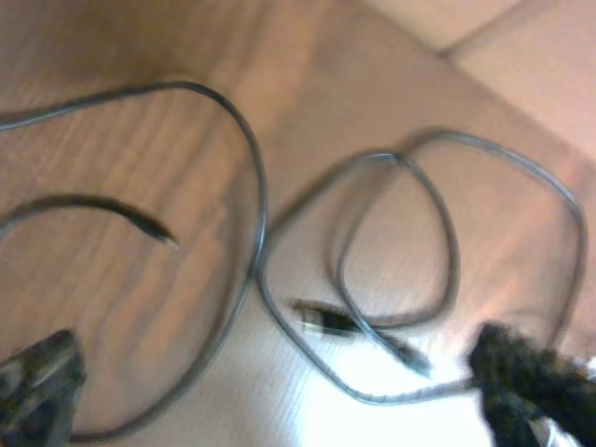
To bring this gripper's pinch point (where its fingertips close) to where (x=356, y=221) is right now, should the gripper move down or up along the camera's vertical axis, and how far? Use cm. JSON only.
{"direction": "up", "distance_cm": 3.6}

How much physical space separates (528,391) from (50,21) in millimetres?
281

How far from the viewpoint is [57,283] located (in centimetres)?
23.1

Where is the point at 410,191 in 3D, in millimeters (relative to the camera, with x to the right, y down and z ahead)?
(72, -21, 267)

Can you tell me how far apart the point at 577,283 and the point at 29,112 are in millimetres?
373

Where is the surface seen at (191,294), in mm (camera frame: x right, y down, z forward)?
(-66, 44, 246)

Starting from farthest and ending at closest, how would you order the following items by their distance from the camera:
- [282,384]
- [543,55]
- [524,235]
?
[524,235]
[282,384]
[543,55]

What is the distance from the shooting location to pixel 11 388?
6.8 cm

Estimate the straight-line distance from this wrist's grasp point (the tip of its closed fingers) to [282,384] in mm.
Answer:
178

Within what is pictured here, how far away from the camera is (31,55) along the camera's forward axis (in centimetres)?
22.3

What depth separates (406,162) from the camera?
265mm

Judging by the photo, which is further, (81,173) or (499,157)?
(499,157)

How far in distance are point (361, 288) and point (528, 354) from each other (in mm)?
185

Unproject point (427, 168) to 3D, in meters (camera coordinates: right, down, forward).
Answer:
(0.084, -0.036, 0.269)

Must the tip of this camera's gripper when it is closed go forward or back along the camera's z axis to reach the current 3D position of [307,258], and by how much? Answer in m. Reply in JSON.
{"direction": "forward", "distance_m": 0.163}

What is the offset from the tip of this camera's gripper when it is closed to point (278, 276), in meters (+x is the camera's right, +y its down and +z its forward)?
(-0.005, -0.001, 0.160)

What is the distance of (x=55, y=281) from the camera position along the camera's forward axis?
9.09 inches

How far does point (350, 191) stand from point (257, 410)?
0.152m

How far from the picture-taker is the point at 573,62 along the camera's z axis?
219mm

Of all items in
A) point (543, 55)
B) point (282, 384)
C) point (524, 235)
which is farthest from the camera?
point (524, 235)

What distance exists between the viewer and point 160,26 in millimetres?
235

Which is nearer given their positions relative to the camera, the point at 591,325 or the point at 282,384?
the point at 282,384

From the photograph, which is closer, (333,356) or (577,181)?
(333,356)

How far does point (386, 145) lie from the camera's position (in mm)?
263

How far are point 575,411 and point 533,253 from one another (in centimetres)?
24.4

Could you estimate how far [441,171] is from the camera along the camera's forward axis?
0.887ft

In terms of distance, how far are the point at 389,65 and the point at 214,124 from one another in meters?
0.118
